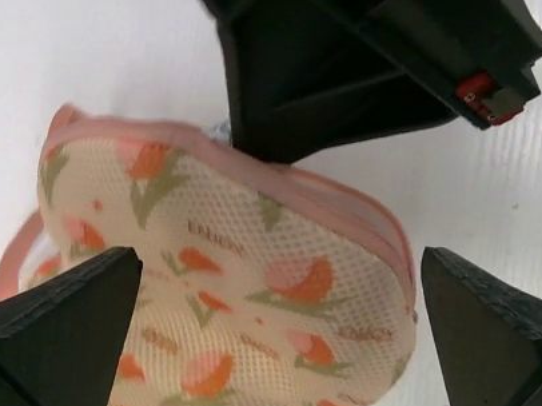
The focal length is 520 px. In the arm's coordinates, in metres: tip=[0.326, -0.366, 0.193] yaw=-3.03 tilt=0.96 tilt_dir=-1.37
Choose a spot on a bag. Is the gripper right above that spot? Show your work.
Bag: pixel (275, 318)
Spot straight below the gripper: (289, 252)
Error right in the picture ≈ -0.011 m
Error up in the picture ≈ -0.026 m
Picture right, in the arm's axes = (cos(yaw), sin(yaw)) = (cos(-3.03), sin(-3.03)) = (-0.994, -0.111)
Picture up, in the arm's axes = (-sin(yaw), cos(yaw)) = (0.111, -0.994)
Move = error right · picture right + error up · picture up = -0.011 · (-0.994, -0.111) + (-0.026) · (0.111, -0.994) = (0.008, 0.027) m
Goal = tip + move = (0.326, -0.366) + (0.008, 0.027) = (0.334, -0.339) m
Distance to move = √(0.008² + 0.027²) = 0.028 m
Lined up (within 0.02 m)? 0.028 ≥ 0.02, so no
